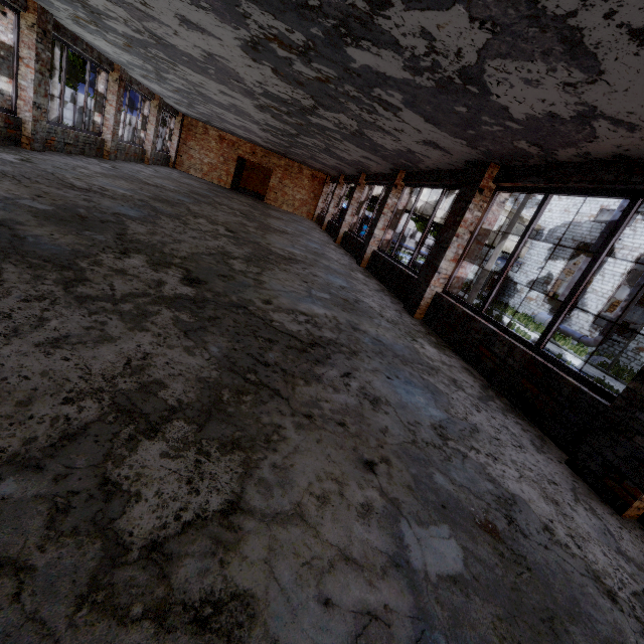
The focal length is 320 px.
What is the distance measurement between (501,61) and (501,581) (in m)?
4.05

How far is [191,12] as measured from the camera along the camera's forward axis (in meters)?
4.55

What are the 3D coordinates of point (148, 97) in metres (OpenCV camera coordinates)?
(-8.03, -10.40, 14.89)

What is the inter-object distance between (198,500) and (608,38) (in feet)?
12.9

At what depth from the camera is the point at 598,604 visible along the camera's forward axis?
1.90 m

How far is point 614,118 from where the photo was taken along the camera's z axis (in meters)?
3.12

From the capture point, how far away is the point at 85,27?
7.91 meters

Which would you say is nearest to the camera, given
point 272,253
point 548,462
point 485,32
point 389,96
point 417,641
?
point 417,641

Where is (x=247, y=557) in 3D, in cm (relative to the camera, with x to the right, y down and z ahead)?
(-33, 105, 144)

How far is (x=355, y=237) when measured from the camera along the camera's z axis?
13.0 m

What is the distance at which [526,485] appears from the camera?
8.99 ft

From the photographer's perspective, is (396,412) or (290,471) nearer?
(290,471)

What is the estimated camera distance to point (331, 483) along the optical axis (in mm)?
1996

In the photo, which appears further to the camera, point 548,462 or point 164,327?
point 548,462

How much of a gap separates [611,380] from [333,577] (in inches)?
773

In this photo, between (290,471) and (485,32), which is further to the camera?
(485,32)

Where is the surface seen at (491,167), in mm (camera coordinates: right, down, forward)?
(3094, -2818, 5875)

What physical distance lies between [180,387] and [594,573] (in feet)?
9.95

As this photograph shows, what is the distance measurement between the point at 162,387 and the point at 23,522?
1.01 metres

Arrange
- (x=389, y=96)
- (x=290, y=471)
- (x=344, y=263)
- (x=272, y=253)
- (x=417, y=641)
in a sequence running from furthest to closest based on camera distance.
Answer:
(x=344, y=263) → (x=272, y=253) → (x=389, y=96) → (x=290, y=471) → (x=417, y=641)

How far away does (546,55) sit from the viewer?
2643 mm

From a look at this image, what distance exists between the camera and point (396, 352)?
456cm

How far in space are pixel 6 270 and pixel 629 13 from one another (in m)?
5.00
